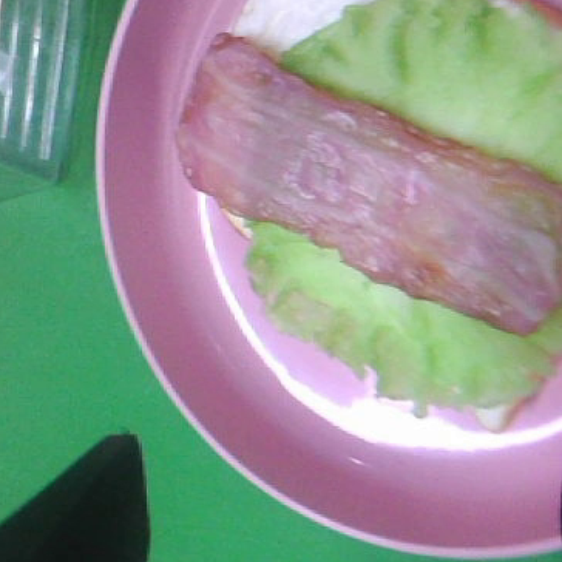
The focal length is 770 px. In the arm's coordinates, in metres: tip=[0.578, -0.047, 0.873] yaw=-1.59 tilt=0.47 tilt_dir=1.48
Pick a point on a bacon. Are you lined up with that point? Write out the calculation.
Bacon: at (379, 199)
Where the gripper would land: (499, 292)
Error right in the image ~ -0.036 m
Error up in the image ~ 0.020 m
Image right, in the arm's axes = (cos(yaw), sin(yaw)) = (cos(-1.59), sin(-1.59)) = (-0.019, -1.000)
Image up, in the arm's axes = (-sin(yaw), cos(yaw)) = (1.000, -0.019)
Move = error right * image right + error up * image up = -0.036 * (-0.019, -1.000) + 0.020 * (1.000, -0.019) = (0.021, 0.036) m
Goal = tip + move = (0.578, -0.047) + (0.021, 0.036) = (0.599, -0.011) m
Length of the move = sqrt(0.021**2 + 0.036**2) = 0.042 m
Lined up (within 0.02 m)? 0.042 >= 0.02, so no
